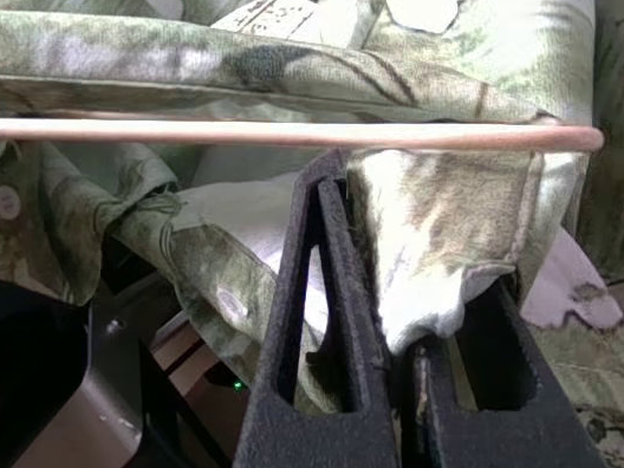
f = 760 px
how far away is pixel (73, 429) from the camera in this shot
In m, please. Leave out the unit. 0.452
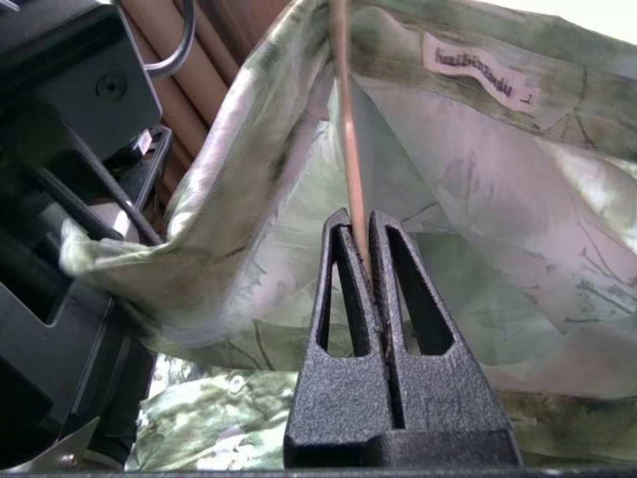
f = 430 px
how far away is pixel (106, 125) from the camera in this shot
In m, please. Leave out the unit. 0.147
